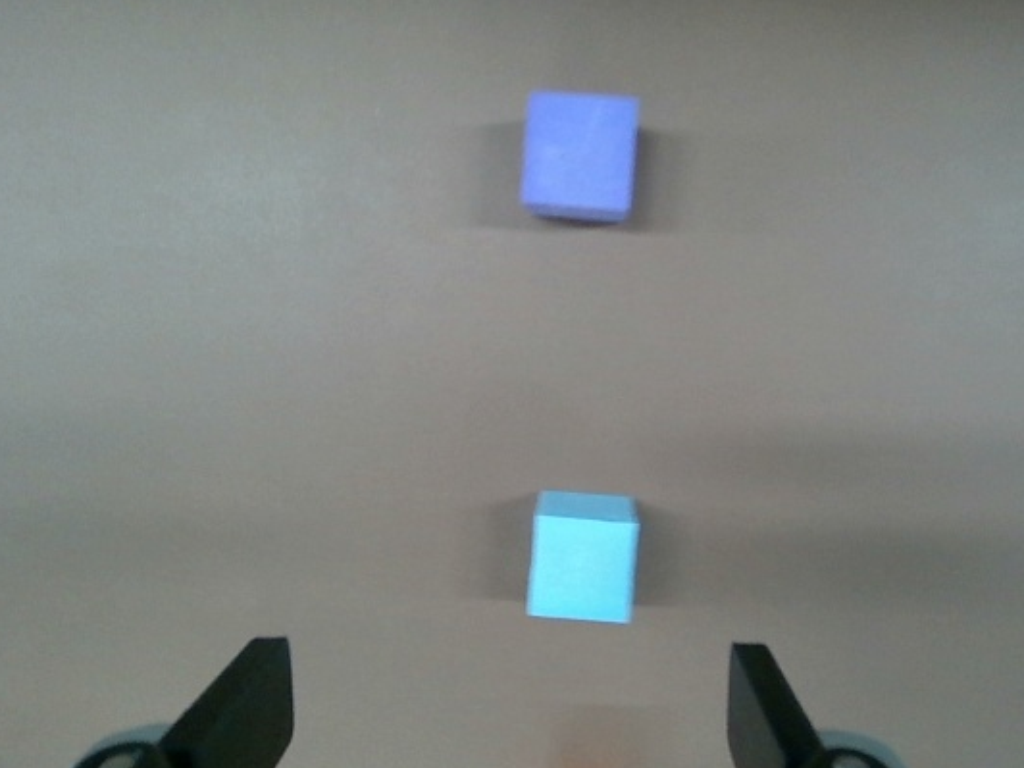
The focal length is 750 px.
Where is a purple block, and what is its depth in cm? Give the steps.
Location: (578, 156)
Opposite edges: (523, 154), (636, 161)
Span in the image = sqrt((636 - 523)**2 + (161 - 154)**2) = 113 px
Physical span ~ 6.3 cm
Distance = focal length * physical span / span in the image = 750 * 6.3 / 113 = 41.8 cm
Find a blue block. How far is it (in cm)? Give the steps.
Location: (582, 559)
Opposite edges: (579, 621), (588, 494)
Span in the image = sqrt((588 - 579)**2 + (621 - 494)**2) = 127 px
Physical span ~ 7.6 cm
Distance = focal length * physical span / span in the image = 750 * 7.6 / 127 = 44.9 cm
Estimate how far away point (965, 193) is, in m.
0.459
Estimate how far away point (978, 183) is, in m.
0.458
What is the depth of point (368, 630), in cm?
50.4
